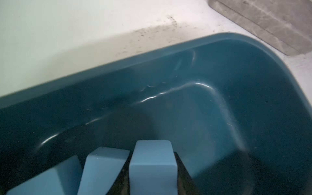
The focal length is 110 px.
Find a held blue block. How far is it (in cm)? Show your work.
Location: (152, 166)
Endpoints: (128, 167), (177, 167)
Span in pixels = 177 − 128 = 49 px
True span ≈ 3.1 cm
Distance = focal length × true span ÷ span in pixels = 110 × 3.1 ÷ 49 = 7.0 cm
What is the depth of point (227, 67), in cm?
10.7
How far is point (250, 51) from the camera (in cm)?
8.6
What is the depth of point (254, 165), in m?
0.12
